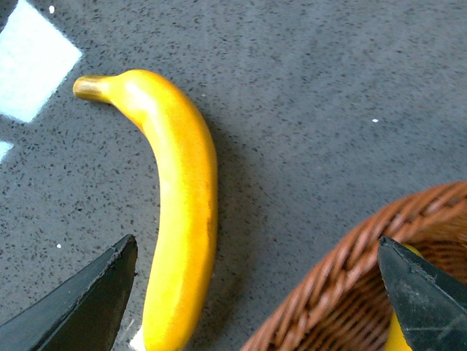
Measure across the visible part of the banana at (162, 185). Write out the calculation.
Real size ~ 15.1 cm
Edge pixels: (130, 70), (199, 317)
Apparent size = sqrt((199 - 130)**2 + (317 - 70)**2) = 256 px
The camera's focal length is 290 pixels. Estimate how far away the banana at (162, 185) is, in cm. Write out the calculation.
Distance = focal length * real size / apparent size = 290 * 15.1 / 256 = 17.1 cm
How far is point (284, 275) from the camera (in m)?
0.201
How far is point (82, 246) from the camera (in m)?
0.195
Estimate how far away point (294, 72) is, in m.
0.209
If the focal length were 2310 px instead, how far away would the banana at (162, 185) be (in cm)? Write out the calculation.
Distance = focal length * real size / apparent size = 2310 * 15.1 / 256 = 136.3 cm
